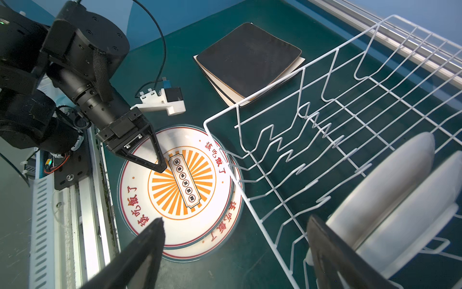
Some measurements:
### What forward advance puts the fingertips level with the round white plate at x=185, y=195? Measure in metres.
0.16

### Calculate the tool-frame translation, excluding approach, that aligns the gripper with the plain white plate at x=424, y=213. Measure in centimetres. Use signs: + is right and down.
(16, 3)

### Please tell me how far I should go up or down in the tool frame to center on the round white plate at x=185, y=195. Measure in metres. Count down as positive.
0.15

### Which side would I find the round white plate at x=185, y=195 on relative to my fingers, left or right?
left

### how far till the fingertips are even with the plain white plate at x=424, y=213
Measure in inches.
1

